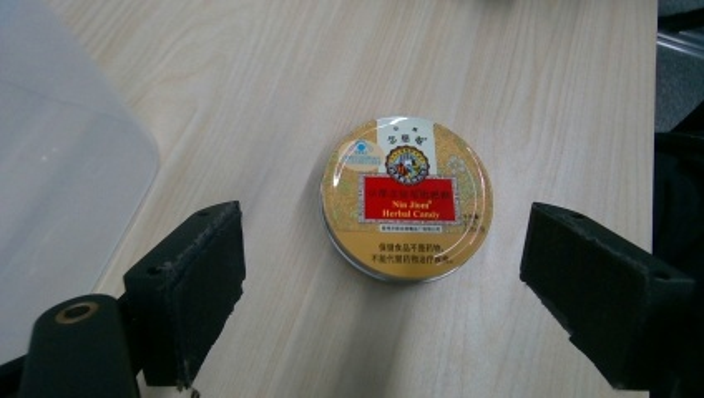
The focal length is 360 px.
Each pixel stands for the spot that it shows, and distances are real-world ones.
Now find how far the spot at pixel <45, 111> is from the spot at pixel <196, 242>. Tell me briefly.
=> Roughly 15.8 cm in a straight line.
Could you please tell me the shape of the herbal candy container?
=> Round, like a disc
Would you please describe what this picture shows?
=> A round gold tin of Nin Jiom Herbal Candy sits on a light wood-grain table between two black gripper fingers, with part of a translucent plastic object at the left.
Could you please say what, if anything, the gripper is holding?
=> It isn't holding anything.
